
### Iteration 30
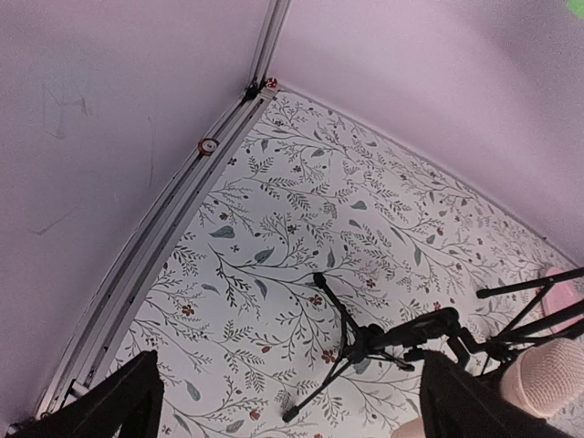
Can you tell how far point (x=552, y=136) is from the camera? 483 mm
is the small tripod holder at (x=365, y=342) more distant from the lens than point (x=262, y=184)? no
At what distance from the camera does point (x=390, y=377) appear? 363 mm

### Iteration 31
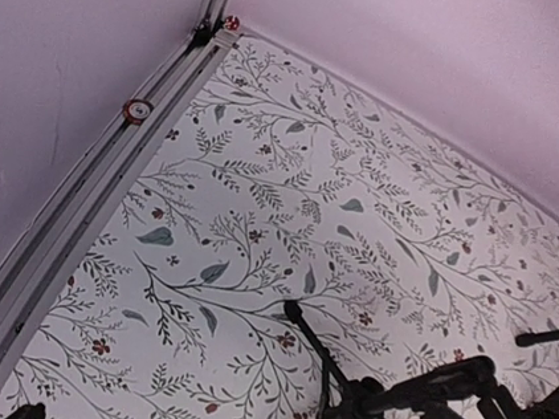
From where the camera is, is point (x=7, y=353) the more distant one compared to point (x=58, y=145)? no

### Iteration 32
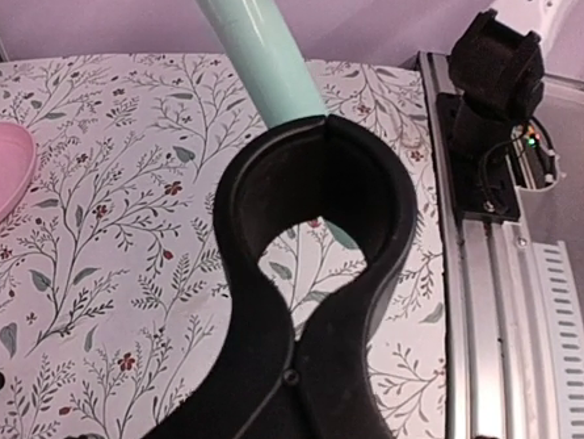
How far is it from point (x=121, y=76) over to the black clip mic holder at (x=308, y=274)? 400 mm
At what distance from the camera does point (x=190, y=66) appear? 576 mm
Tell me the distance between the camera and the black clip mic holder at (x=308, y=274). 365 mm

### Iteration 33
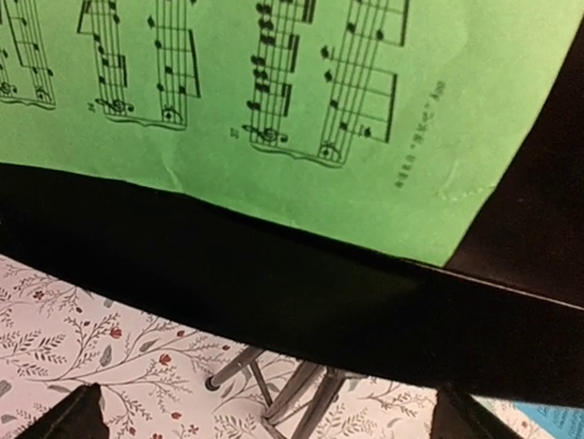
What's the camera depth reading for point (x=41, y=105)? 97 mm
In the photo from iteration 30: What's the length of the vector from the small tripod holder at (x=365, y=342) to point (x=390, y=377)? 120 mm

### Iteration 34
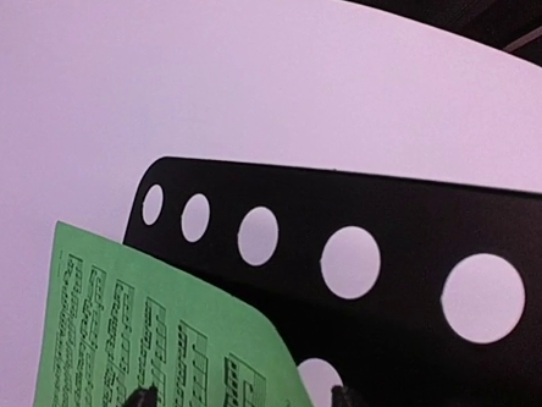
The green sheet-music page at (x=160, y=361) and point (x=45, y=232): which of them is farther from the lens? point (x=45, y=232)
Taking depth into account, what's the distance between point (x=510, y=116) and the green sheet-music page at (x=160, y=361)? 541 mm

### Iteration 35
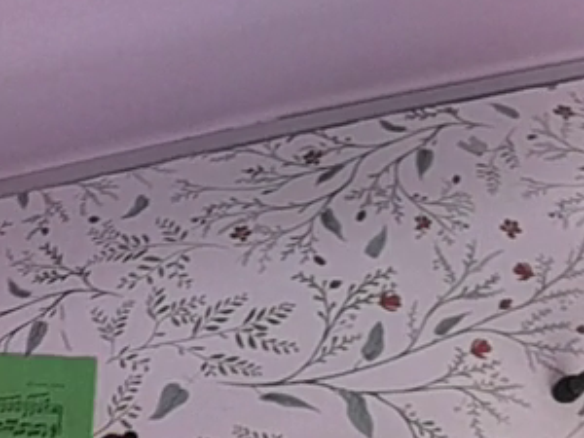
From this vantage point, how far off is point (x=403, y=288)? 485 mm
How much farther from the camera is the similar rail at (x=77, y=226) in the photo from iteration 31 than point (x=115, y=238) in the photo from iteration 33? 275 mm
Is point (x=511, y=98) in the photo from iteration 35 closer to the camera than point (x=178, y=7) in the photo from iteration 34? no
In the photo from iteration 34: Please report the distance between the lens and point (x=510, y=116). 493 mm
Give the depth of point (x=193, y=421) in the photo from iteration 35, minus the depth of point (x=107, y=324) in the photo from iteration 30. 128 mm
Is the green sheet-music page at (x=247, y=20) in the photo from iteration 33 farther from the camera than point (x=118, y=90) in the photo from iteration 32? no
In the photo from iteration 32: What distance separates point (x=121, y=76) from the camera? 565 mm
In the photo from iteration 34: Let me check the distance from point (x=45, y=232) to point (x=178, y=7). 333 mm
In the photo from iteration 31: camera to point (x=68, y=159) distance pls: 423 mm
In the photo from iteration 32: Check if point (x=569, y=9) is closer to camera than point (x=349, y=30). yes
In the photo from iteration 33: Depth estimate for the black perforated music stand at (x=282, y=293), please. 108 mm
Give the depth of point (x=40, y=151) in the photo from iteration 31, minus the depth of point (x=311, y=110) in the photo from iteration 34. -132 mm
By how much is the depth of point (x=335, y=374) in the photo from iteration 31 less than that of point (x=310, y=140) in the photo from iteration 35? 234 mm
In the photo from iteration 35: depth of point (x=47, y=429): 439 mm
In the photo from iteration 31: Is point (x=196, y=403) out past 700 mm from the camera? no
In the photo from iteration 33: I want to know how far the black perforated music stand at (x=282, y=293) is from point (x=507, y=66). 75 mm
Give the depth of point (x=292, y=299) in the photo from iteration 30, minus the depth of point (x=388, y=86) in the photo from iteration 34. -98 mm
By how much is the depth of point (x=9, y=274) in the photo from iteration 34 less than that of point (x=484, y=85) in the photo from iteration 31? 118 mm
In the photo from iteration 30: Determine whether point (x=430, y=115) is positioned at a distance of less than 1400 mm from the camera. yes
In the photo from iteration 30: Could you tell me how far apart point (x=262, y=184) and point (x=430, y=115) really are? 386 mm
